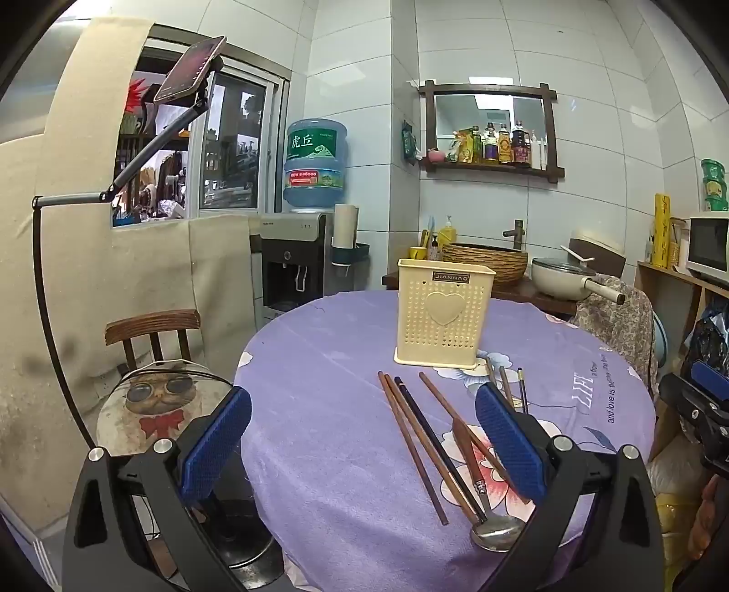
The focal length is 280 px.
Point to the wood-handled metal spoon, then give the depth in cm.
<494, 530>, 14.4cm

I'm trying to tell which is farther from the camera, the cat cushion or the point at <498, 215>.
The point at <498, 215>

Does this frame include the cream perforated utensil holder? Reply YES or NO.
YES

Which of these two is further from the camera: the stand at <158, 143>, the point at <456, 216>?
The point at <456, 216>

